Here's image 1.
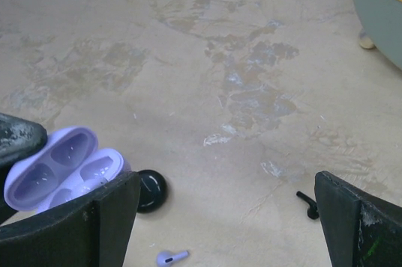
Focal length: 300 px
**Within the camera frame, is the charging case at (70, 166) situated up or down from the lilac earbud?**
Up

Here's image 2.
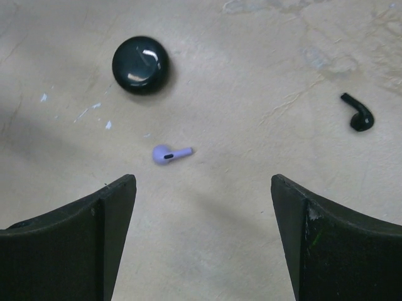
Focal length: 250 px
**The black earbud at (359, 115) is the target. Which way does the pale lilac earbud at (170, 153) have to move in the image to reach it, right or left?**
Right

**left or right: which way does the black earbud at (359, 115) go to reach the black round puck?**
Left

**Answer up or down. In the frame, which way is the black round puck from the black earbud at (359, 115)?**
Up

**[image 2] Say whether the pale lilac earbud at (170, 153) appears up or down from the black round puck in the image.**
Down

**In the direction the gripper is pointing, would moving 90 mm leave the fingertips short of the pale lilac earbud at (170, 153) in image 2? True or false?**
False

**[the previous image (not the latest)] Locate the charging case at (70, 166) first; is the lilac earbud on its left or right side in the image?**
Right

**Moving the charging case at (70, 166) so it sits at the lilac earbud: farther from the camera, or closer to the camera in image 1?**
Farther

